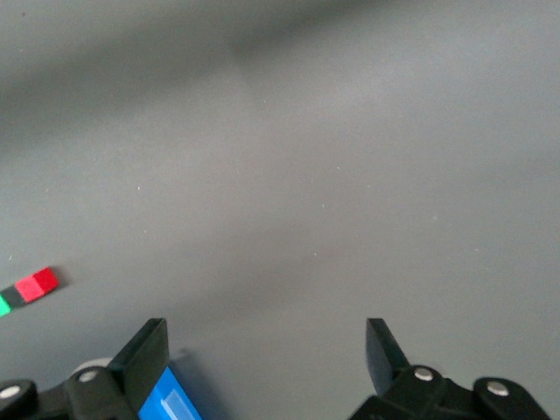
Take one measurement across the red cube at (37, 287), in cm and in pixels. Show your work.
Real size ≈ 3.7 cm
Edges: (31, 275), (42, 296)
Size in pixels = √((42 − 31)² + (296 − 275)²) = 24 px
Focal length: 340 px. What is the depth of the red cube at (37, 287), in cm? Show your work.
Depth = focal length × real size / size in pixels = 340 × 3.7 / 24 = 52.4 cm
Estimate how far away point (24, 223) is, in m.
0.542
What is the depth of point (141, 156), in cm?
50.8
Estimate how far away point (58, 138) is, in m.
0.507
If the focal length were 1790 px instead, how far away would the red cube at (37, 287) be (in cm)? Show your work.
Depth = focal length × real size / size in pixels = 1790 × 3.7 / 24 = 276.0 cm
